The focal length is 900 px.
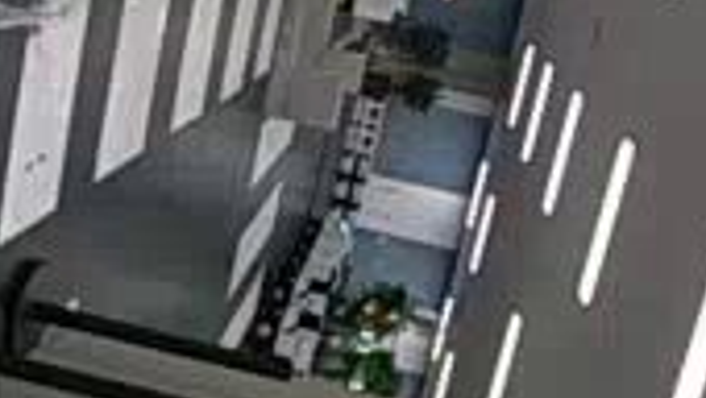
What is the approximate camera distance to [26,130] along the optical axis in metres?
2.589

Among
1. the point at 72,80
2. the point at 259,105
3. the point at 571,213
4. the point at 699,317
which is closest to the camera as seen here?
the point at 72,80

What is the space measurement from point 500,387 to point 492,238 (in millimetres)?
3341

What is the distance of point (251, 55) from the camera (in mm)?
5704

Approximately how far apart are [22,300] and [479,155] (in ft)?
43.961

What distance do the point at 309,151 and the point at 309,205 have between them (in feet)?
7.210

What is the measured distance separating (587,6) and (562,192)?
2243mm

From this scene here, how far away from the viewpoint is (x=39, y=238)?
9.620 feet

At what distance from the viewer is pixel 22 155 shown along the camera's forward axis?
261.8 cm

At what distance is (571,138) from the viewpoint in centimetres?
869.0

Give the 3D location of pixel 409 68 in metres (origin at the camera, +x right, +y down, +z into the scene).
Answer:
(0.948, -2.243, 15.213)

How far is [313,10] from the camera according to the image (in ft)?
23.028

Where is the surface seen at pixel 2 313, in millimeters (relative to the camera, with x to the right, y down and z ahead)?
(-1035, 333, 2681)

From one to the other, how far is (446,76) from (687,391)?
11.394 metres

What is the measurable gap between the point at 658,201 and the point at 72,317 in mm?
3856

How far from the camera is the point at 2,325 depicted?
270.0 cm

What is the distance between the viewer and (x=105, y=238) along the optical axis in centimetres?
365.1

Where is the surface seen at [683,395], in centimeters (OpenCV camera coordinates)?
(158.2, 93.8, 444.0)

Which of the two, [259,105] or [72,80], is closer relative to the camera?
[72,80]

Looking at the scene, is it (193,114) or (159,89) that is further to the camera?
(193,114)

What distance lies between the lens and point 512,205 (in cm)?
1105.3

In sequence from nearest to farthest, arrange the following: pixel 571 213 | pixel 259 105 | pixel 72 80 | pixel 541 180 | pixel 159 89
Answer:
pixel 72 80 < pixel 159 89 < pixel 259 105 < pixel 571 213 < pixel 541 180
